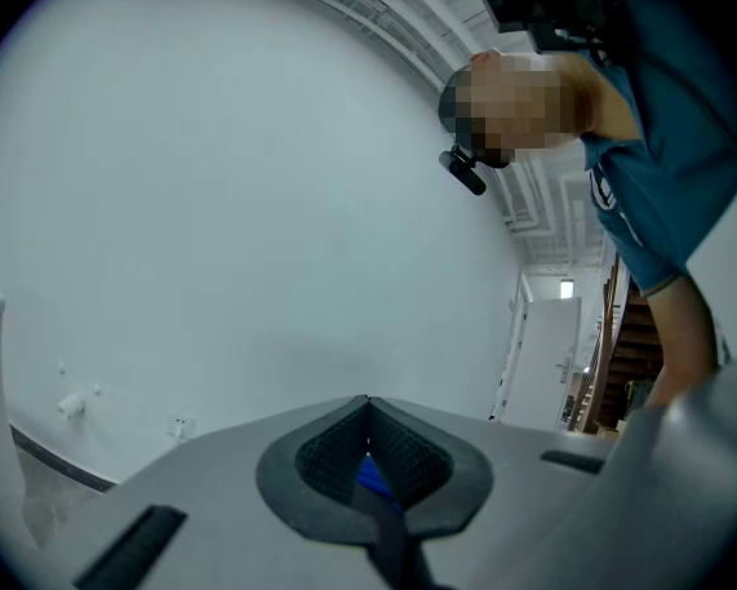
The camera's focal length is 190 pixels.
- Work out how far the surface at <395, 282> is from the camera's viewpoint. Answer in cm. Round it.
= 84
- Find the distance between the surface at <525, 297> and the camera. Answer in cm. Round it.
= 283
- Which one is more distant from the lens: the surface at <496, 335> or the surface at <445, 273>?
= surface at <496, 335>
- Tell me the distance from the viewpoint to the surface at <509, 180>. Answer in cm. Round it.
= 150
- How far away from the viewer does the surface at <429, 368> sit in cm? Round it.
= 101
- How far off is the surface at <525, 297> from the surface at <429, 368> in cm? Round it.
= 302
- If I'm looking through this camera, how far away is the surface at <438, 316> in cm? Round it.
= 104
